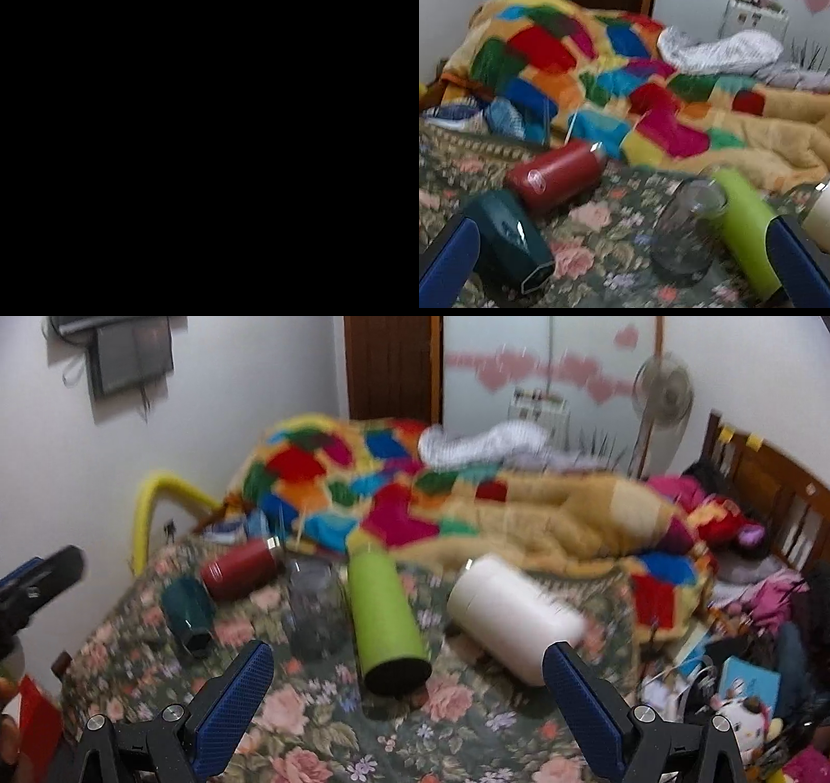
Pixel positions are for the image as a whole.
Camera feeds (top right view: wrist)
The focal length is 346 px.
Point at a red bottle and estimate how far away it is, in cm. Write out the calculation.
Location: (557, 177)
Edges: (546, 151), (568, 200)
Apparent size = √((568 - 546)² + (200 - 151)²) = 54 px
Real size ≈ 6.2 cm
Depth = focal length · real size / apparent size = 346 · 6.2 / 54 = 39.7 cm
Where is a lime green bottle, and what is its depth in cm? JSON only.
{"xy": [746, 231], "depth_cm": 33.3}
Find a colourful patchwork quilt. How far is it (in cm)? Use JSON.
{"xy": [650, 90], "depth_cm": 82.4}
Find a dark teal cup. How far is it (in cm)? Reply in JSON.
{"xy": [510, 245], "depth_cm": 27.9}
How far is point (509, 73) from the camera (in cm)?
74.8
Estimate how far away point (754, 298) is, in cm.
31.3
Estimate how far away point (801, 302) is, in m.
0.08
